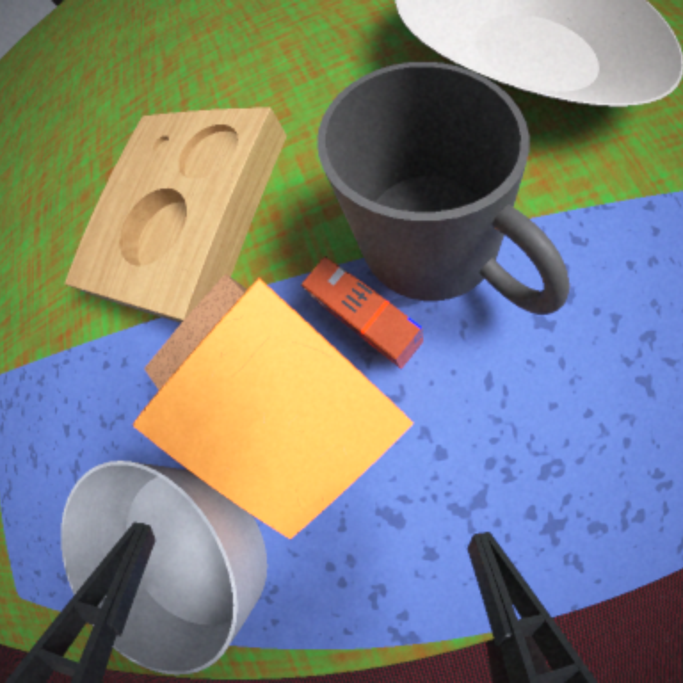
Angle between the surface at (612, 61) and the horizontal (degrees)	39°
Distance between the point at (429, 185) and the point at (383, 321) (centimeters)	9cm
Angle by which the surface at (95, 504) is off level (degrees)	81°
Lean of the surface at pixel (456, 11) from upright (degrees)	51°
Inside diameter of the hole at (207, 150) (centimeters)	4cm
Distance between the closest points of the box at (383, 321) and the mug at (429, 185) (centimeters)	1cm
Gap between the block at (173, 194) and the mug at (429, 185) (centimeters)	7cm
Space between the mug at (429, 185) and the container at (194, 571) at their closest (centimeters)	13cm
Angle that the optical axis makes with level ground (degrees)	73°
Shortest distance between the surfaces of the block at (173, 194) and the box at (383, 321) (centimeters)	6cm
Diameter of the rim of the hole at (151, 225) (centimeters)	5cm
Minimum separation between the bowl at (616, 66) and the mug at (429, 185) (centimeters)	4cm
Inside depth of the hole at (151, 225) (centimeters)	2cm
